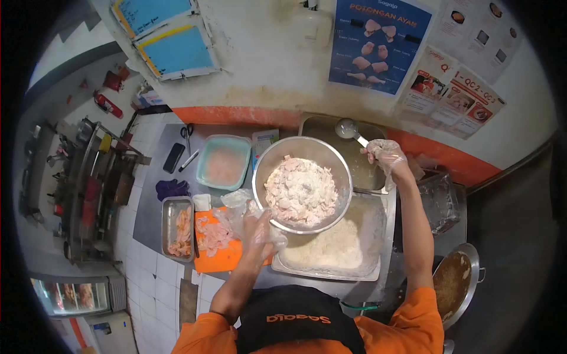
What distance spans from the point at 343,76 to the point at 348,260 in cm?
59.6

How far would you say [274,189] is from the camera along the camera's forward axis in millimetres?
488

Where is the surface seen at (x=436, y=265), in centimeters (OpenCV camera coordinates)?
(61.9, 36.9, 49.9)

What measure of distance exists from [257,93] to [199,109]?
31.2 centimetres

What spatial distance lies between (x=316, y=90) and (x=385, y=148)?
275 mm

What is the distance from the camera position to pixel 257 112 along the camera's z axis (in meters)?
0.67

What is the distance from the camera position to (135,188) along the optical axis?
1.79 m

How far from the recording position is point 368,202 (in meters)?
0.53

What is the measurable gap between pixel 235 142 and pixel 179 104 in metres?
0.33

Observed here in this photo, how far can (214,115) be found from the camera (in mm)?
712

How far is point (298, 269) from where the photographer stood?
47.7 cm

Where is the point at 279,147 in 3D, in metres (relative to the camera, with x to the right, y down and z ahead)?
(-0.034, -0.104, 0.604)

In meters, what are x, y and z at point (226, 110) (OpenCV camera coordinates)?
(-0.258, -0.278, 0.678)

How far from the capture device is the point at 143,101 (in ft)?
5.73

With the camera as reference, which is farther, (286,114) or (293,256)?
(286,114)

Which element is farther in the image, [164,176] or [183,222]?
[164,176]

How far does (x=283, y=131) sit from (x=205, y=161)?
0.35 m

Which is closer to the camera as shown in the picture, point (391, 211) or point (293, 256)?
point (293, 256)

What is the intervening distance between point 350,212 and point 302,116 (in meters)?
0.40

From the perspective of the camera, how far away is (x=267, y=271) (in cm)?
62.6

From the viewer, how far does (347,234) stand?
619 millimetres
